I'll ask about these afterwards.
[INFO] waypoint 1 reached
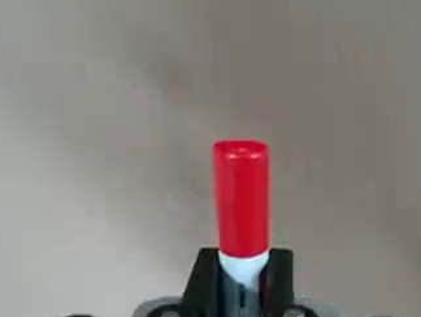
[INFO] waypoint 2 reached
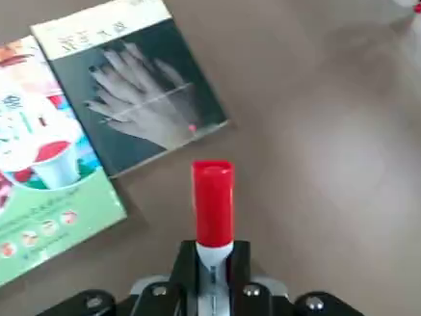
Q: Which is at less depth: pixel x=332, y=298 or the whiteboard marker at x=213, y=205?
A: Pixel x=332, y=298.
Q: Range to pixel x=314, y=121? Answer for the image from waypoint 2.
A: Approximately 51.8 cm.
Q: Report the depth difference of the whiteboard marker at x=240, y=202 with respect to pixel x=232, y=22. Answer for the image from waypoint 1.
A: Approximately -19.8 cm.
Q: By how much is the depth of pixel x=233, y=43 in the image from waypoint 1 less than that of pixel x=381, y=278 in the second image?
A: 14.7 cm.
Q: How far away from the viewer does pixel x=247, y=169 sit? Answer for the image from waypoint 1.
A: Approximately 13.3 cm.
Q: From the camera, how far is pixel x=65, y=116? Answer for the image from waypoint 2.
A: Approximately 43.7 cm.
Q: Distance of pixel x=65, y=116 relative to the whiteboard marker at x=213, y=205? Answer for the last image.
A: Approximately 35.2 cm.
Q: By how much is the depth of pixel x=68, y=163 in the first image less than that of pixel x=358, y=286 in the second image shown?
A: 13.0 cm.
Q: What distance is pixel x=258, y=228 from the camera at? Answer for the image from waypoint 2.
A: Approximately 46.6 cm.
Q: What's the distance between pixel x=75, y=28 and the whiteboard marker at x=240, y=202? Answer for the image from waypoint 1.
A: Approximately 24.1 cm.
